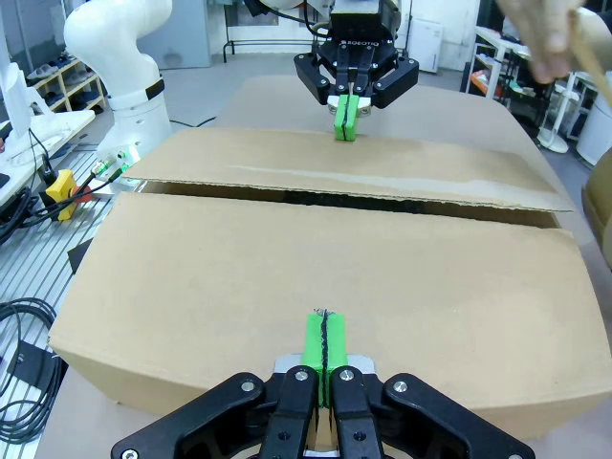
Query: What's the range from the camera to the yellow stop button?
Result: 56.4 cm
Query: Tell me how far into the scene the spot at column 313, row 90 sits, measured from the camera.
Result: 31.3 cm
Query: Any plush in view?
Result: no
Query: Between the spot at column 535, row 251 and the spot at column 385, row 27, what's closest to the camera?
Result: the spot at column 535, row 251
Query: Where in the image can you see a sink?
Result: I can't find the sink in this picture.
